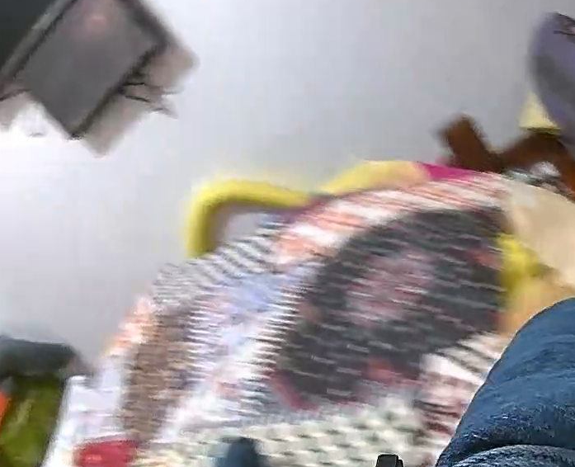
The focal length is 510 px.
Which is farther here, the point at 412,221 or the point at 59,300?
the point at 59,300

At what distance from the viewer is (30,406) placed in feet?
5.522

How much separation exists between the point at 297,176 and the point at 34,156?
887 mm

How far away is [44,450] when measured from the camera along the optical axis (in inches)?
62.89

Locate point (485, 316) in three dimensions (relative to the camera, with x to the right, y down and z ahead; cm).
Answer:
(15.6, 6.4, 37.4)

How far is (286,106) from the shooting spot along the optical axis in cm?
147.5

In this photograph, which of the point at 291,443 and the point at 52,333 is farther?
the point at 52,333

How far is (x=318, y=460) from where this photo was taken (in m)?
0.391

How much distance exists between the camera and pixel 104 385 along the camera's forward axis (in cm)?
84.8

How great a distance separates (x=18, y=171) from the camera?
5.069ft

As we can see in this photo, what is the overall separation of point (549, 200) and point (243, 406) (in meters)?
0.455

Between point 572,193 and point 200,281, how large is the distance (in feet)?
3.285

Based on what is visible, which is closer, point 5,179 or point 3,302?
point 5,179

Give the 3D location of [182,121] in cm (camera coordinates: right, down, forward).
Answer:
(-32.7, -34.1, 149.6)

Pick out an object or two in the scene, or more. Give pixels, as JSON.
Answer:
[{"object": "dark wall-mounted screen", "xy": [41, 0]}]

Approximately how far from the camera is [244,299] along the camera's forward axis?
0.716m

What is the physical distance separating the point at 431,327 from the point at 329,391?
4.36 inches

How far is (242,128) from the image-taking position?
59.39 inches
